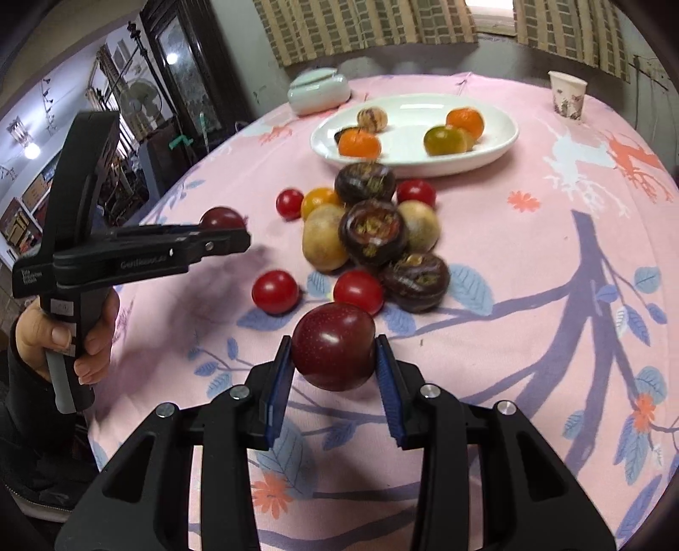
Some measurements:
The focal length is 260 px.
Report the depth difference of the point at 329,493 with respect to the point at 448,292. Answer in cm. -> -5.6 cm.
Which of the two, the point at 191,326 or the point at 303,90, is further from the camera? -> The point at 303,90.
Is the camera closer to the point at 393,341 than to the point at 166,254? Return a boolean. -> False
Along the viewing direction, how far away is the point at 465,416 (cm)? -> 6.7 cm.
